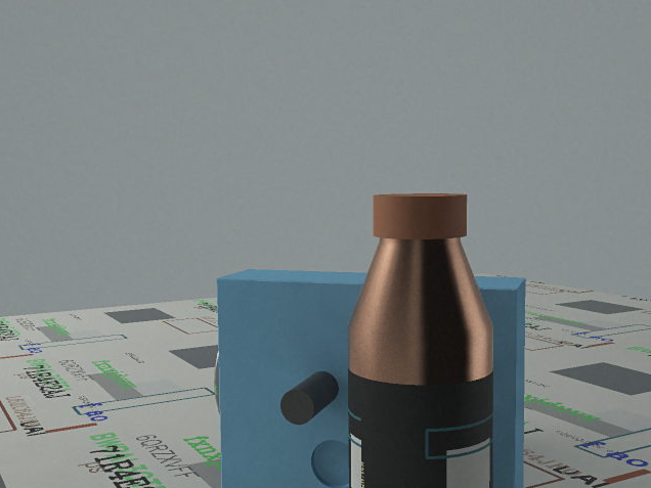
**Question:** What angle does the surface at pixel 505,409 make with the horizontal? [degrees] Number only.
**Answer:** 90

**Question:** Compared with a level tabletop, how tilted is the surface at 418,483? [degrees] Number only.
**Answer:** 90

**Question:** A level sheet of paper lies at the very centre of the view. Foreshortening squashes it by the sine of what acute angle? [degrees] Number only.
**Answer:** 5

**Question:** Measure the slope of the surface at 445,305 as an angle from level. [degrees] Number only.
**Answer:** 69

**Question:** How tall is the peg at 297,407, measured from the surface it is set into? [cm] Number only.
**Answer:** 2.9

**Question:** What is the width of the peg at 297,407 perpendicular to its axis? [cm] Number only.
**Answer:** 1.3

